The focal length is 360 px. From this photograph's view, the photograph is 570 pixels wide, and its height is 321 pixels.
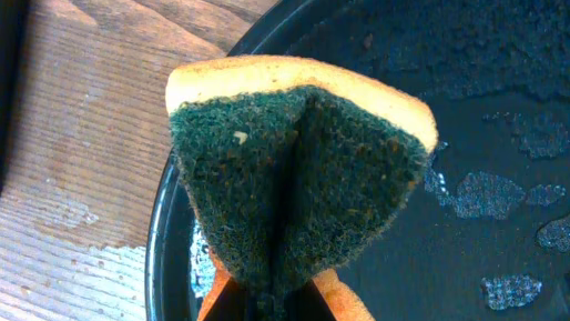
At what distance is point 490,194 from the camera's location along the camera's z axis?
184mm

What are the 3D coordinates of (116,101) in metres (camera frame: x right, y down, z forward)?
(-0.086, -0.030, 0.180)

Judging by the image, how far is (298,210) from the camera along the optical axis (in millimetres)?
75

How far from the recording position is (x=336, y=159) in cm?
7.0

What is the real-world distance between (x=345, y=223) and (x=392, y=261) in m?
0.133

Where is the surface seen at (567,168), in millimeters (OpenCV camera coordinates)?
(138, 4, 181)

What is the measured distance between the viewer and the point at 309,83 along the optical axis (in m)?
0.071

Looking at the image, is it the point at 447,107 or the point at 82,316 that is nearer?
the point at 447,107

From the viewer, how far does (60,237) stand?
0.630 ft

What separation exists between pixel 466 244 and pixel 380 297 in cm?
5.1

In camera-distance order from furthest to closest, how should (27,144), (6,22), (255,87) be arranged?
(27,144)
(6,22)
(255,87)

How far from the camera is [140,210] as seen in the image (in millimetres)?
189

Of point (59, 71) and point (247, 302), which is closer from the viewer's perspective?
point (247, 302)

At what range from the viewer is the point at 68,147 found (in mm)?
184

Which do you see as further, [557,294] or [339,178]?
[557,294]

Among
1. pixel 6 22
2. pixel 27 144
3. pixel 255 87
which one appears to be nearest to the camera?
pixel 255 87

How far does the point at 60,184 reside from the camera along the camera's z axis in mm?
188

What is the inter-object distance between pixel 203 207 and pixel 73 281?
171 mm

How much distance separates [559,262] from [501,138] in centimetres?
7.2

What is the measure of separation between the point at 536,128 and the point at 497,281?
0.263 feet

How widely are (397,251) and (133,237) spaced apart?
140 mm

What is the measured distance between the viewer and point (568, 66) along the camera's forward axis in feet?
0.569

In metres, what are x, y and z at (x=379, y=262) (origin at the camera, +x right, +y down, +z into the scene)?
(0.049, 0.053, 0.190)
